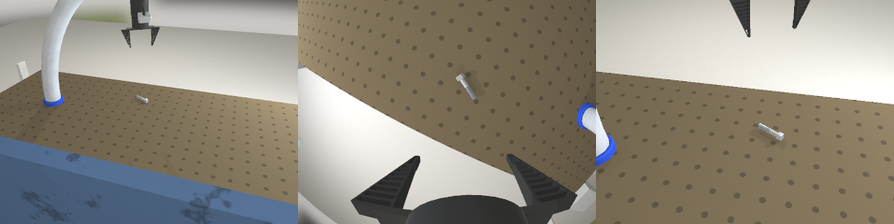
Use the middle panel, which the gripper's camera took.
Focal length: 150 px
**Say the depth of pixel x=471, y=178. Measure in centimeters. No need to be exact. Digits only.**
137

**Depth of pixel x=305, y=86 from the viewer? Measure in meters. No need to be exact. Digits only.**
1.27

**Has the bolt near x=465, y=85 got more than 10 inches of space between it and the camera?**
Yep

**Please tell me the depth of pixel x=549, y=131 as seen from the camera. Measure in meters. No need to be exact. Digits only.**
0.38

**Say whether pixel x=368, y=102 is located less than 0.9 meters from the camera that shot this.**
Yep

